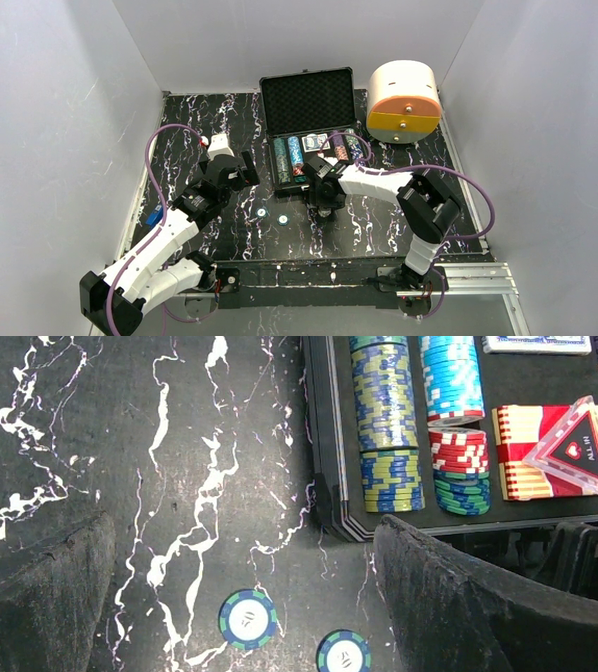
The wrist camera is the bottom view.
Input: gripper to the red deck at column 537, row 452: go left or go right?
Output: right
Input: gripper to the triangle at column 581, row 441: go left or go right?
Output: right
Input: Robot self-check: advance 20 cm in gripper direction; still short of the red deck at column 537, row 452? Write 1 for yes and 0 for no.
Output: 0
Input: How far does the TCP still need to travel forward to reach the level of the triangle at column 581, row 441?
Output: 5.1 in
